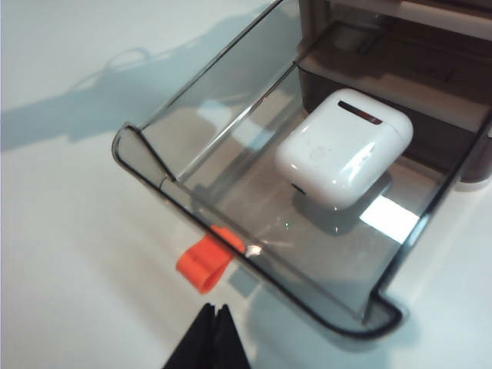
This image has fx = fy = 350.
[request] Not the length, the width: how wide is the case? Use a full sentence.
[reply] The real-world width of the case is close to 0.052 m.
